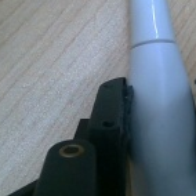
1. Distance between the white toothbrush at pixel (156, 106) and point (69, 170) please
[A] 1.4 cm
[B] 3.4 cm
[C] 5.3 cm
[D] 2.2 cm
[B]
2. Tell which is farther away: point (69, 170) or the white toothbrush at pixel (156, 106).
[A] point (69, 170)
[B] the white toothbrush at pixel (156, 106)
[B]
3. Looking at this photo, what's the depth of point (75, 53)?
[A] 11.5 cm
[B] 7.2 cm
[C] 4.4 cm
[A]
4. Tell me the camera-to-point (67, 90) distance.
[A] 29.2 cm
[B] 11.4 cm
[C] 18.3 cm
[B]
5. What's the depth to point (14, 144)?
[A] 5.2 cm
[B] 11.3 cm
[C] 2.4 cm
[B]
